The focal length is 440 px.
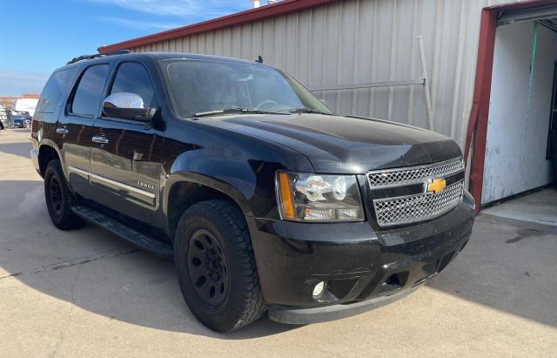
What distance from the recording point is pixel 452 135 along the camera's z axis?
6.13 meters

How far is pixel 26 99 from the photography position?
36.0 meters

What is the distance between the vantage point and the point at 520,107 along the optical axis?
7.14 m

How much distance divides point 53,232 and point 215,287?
321 cm

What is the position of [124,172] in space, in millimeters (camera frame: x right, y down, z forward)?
(-1252, -50, 3613)

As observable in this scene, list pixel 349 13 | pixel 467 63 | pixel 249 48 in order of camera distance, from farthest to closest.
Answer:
pixel 249 48 → pixel 349 13 → pixel 467 63

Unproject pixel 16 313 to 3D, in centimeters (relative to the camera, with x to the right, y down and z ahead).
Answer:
(-186, 95, 315)

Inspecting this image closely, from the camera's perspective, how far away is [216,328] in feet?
9.28

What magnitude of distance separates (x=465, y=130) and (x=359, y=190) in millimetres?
4177

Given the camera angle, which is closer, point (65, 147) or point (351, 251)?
point (351, 251)

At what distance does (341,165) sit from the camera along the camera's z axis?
240 cm

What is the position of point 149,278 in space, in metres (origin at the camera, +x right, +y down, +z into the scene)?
(-1.11, 0.85, 3.80)

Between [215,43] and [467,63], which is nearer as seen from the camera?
[467,63]

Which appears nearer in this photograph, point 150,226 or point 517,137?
point 150,226

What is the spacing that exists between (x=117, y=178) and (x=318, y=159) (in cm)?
206

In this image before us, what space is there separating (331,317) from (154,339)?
1.16m

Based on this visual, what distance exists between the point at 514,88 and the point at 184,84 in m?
5.60

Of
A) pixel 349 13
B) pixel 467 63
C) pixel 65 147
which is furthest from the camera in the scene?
pixel 349 13

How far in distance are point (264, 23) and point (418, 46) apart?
3319mm

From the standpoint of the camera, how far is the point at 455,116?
607 centimetres

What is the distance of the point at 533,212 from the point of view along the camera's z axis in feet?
21.1

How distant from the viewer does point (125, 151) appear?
3.59m

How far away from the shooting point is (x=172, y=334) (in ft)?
9.43
